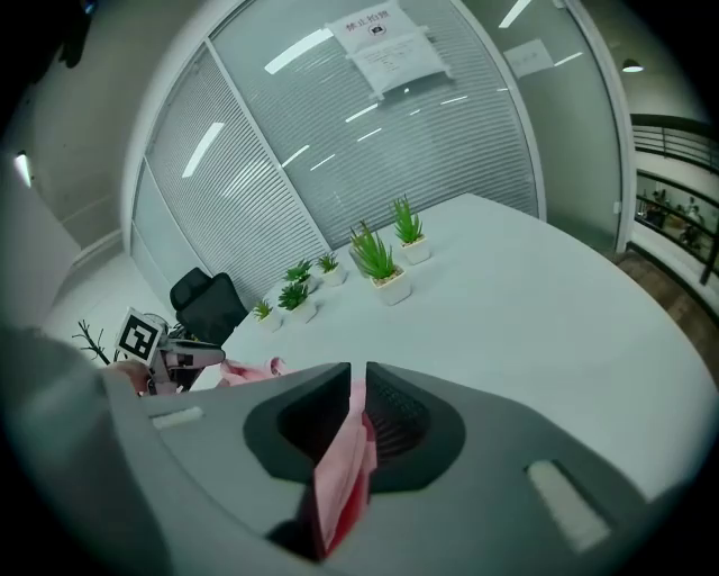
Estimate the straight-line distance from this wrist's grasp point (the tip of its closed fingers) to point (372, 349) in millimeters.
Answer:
120

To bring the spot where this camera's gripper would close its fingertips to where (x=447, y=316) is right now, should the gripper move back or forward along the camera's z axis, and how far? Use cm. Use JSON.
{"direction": "forward", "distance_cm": 9.2}

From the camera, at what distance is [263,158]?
0.662m

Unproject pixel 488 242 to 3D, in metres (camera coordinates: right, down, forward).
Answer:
(0.239, -0.073, 0.268)

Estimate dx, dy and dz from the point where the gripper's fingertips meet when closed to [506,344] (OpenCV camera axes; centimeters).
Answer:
(15.1, 0.9, 2.4)

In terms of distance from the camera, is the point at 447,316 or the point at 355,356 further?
the point at 355,356

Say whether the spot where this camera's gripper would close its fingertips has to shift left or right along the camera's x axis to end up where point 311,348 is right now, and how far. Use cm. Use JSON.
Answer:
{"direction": "left", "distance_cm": 7.7}

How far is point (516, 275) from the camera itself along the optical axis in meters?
0.182

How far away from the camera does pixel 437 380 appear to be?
3.02 inches

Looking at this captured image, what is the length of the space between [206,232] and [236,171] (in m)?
0.562

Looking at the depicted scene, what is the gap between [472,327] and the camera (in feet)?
0.549

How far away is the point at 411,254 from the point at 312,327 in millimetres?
248

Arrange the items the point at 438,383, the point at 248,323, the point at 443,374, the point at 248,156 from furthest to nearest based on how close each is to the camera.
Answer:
the point at 248,156 → the point at 248,323 → the point at 443,374 → the point at 438,383

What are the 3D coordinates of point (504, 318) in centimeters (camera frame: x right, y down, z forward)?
(16.0, 4.1, 15.1)

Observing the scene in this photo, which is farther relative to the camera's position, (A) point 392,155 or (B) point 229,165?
(B) point 229,165

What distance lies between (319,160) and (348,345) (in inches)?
30.65

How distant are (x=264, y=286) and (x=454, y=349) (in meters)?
1.244

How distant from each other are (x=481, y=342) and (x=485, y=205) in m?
0.439

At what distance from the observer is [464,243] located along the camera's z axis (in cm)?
30.7

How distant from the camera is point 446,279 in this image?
0.832 feet

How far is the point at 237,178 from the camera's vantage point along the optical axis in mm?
727

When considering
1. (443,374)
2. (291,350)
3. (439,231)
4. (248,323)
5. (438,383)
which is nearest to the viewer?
(438,383)

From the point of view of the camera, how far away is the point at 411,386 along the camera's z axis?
0.235 ft

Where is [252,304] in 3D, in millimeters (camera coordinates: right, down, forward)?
(-896, 187, 1273)

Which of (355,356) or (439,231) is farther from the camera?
(439,231)

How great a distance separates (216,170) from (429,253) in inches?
47.53

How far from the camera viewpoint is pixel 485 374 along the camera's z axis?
4.83 inches
